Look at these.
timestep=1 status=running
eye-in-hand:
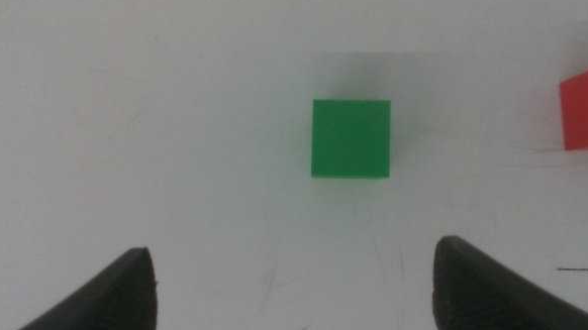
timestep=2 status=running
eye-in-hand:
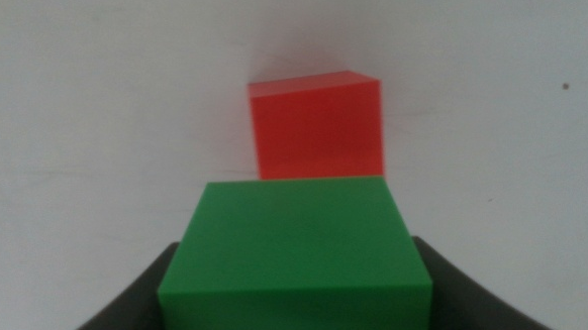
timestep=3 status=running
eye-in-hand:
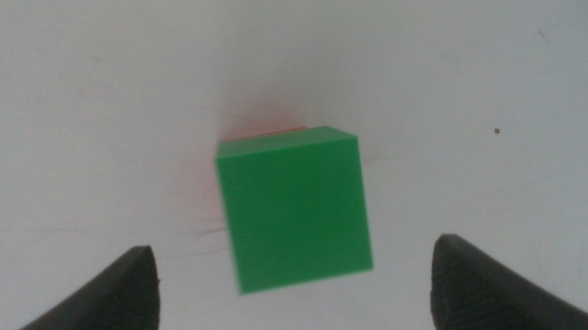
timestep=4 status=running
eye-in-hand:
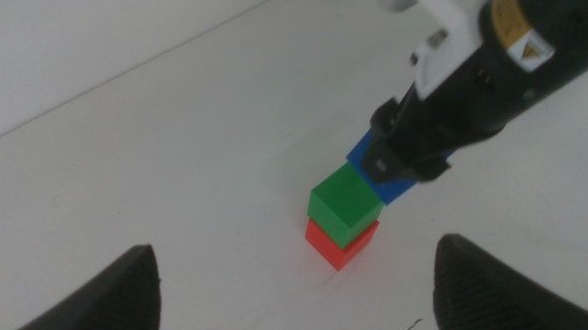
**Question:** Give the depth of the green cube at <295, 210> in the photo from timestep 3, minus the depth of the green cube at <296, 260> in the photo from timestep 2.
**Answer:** 5.7 centimeters

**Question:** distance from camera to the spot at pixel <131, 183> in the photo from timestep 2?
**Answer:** ~22.0 centimeters

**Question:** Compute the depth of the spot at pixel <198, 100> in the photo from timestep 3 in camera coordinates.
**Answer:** ~23.8 centimeters

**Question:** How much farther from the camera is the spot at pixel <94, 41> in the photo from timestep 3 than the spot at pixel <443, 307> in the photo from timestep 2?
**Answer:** 14.1 centimeters

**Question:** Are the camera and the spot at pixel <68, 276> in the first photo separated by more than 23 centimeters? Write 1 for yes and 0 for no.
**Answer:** 1

